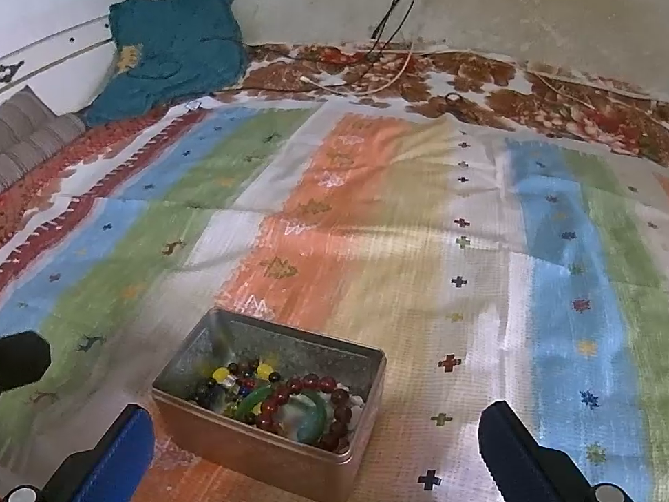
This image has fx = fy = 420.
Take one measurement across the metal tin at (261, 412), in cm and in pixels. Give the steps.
Real size ≈ 11.2 cm
Edge pixels: (241, 473), (289, 327)
Apparent size = √((289 - 241)² + (473 - 327)²) = 154 px
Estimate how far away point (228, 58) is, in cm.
97.0
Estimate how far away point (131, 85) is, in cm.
88.7
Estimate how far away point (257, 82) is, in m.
0.943
